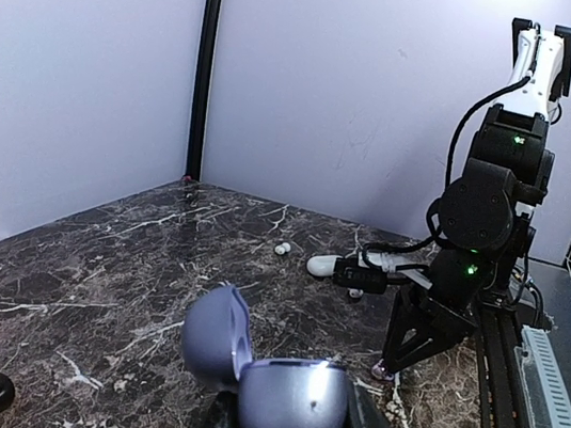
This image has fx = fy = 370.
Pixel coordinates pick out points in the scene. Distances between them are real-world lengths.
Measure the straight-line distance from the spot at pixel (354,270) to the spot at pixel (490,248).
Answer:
13.3 cm.
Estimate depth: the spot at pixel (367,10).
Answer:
73.4 cm.
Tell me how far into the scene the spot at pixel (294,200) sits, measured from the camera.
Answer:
93.0 cm.
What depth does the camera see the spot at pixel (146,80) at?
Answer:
75.9 cm.
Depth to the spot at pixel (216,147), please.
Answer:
98.8 cm.
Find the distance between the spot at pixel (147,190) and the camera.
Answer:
81.0 cm.
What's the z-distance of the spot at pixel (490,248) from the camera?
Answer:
24.1 cm.
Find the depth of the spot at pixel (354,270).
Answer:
33.8 cm.
